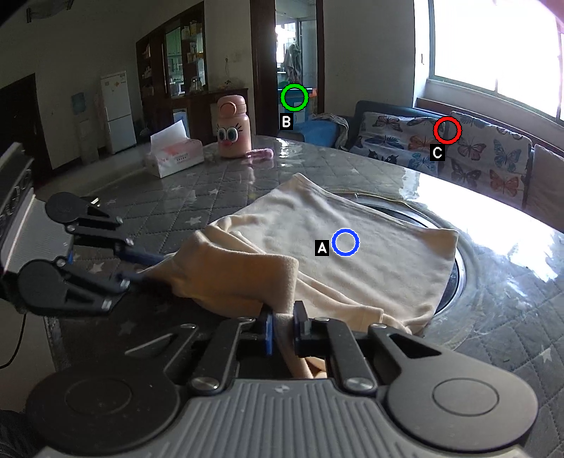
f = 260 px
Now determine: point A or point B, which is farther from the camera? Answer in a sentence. Between point A and point B, the one lying at greater depth is point B.
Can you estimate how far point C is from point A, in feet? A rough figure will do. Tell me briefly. Straight-line distance, point A to point C: 5 feet.
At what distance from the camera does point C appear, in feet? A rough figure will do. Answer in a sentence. Point C is at a depth of 4 feet.
